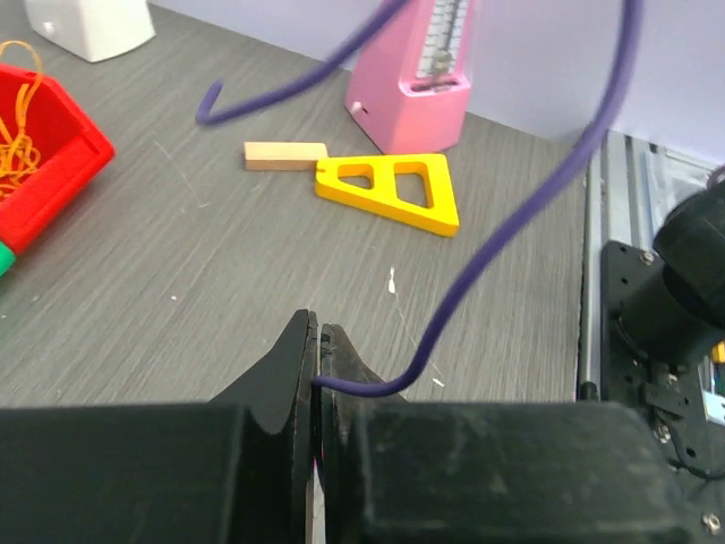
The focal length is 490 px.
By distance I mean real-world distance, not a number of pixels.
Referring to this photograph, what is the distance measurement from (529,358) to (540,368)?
0.01 metres

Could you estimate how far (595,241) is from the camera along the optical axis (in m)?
0.47

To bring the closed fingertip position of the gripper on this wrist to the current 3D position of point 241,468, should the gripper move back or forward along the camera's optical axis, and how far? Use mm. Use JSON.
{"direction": "back", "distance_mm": 112}

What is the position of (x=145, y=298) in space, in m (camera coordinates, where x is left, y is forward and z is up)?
(0.153, 0.335, -0.019)

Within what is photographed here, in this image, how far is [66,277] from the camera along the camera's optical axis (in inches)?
13.07

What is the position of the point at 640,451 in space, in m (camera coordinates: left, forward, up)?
(-0.019, 0.034, -0.012)

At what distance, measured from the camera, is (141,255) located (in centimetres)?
35.7

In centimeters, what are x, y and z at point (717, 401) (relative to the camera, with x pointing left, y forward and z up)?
(-26.4, 38.0, -9.7)

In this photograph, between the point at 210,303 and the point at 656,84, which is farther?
the point at 656,84

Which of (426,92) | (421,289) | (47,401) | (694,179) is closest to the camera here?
(47,401)

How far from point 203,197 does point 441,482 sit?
0.41 metres

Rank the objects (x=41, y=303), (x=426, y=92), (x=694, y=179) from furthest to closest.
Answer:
(x=694, y=179) → (x=426, y=92) → (x=41, y=303)

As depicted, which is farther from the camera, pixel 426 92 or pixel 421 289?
pixel 426 92

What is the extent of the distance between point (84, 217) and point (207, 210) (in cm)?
9.5

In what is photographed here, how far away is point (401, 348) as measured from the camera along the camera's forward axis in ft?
1.16

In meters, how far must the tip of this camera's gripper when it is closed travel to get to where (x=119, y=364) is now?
0.21

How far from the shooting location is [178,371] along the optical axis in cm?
30.7

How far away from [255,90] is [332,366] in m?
0.48

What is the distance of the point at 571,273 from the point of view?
1.435 ft

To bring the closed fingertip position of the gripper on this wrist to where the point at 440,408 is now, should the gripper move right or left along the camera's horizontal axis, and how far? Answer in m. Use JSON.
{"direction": "right", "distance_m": 0.019}

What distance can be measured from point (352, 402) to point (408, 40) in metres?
0.42

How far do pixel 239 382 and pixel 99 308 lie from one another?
0.28 m

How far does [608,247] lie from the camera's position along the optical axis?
1.477 feet

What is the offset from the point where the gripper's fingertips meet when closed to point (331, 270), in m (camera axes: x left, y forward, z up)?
(0.012, 0.237, 0.020)

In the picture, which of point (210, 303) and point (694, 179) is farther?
point (694, 179)

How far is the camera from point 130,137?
0.43 metres

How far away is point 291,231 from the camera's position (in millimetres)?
402
